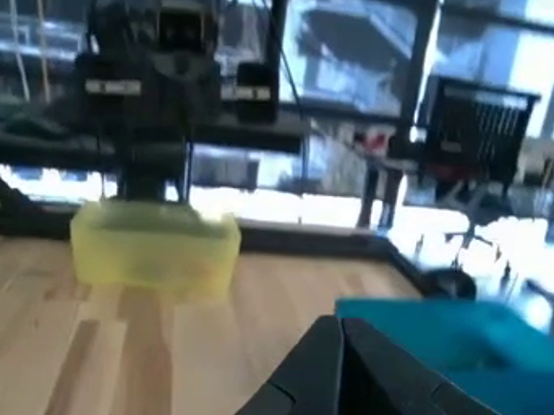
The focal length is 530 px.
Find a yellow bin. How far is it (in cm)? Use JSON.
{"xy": [146, 245], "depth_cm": 56.7}
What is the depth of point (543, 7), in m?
3.82
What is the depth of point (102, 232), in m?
0.55
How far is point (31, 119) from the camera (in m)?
0.99
